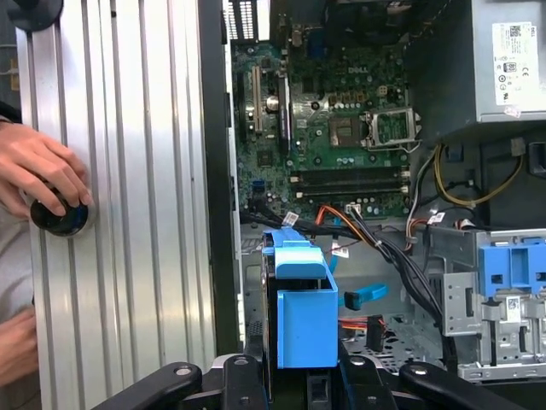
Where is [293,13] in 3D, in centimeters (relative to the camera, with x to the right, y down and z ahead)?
(2.6, -22.4, 38.5)

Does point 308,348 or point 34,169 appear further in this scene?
point 34,169

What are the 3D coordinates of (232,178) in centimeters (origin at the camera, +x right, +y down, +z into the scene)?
(-3.5, -2.8, 31.0)

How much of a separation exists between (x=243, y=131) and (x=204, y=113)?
158mm

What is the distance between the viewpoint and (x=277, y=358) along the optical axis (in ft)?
0.367

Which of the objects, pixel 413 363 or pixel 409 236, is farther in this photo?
pixel 409 236

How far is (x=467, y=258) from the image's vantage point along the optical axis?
0.336 meters

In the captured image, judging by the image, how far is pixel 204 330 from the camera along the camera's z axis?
0.483 m

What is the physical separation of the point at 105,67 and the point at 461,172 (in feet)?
1.722

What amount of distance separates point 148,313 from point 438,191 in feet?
1.414

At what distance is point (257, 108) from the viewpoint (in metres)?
0.447

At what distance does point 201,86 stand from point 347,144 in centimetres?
23.0

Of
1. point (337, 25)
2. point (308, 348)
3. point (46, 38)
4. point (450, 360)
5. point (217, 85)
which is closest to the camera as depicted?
point (308, 348)

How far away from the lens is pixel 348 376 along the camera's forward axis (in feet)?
0.339

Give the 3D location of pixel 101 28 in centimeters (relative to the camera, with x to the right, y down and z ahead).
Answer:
(-24.0, -25.6, 47.5)

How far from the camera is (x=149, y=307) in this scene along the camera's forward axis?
48.0cm

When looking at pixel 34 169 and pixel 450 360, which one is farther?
pixel 34 169

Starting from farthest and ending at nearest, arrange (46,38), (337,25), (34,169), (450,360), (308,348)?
(46,38) → (34,169) → (337,25) → (450,360) → (308,348)

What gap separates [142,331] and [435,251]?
0.406 m

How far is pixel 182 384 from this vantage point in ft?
0.327

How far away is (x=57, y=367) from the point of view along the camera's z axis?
18.86 inches

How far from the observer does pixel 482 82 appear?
321 mm

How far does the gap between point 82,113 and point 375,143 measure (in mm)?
411
